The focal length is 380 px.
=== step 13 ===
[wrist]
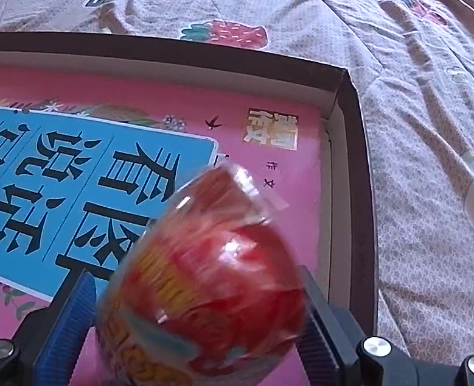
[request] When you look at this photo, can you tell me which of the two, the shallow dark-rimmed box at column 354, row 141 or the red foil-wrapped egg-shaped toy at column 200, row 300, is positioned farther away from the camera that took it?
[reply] The shallow dark-rimmed box.
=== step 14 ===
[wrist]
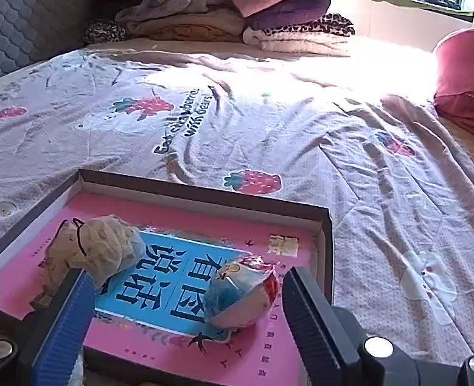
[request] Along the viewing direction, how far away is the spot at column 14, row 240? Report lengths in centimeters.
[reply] Approx. 32.6 cm.
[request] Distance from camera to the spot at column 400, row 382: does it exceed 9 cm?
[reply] No.
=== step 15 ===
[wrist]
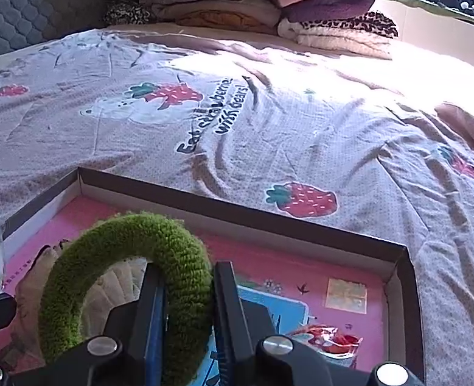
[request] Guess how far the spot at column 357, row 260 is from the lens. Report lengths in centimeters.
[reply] Approx. 29.1 cm.
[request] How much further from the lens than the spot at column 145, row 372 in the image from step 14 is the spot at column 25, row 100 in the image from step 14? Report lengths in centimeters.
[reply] Approx. 44.5 cm.
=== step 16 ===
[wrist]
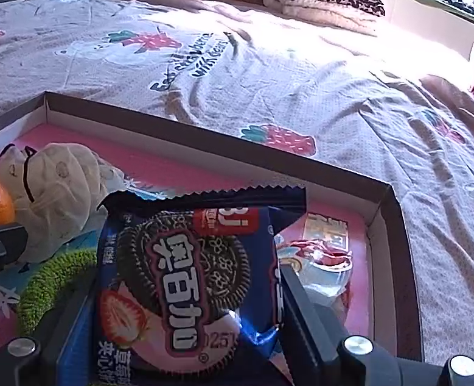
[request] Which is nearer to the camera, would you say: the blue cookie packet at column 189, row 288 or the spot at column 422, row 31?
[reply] The blue cookie packet at column 189, row 288.
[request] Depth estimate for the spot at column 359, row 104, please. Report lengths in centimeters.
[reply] Approx. 44.8 cm.
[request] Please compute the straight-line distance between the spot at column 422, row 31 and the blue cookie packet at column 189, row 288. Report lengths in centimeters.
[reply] Approx. 286.5 cm.
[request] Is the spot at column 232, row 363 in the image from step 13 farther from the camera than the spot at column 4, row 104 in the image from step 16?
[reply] No.
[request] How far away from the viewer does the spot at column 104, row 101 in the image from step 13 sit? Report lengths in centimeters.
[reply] Approx. 22.3 cm.
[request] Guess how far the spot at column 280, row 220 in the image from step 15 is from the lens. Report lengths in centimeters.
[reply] Approx. 30.0 cm.
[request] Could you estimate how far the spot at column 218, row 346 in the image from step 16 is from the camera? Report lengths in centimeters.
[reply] Approx. 8.9 cm.
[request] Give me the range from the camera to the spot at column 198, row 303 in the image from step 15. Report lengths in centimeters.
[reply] Approx. 10.5 cm.
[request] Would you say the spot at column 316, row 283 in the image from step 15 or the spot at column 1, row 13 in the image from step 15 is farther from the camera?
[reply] The spot at column 1, row 13 in the image from step 15.
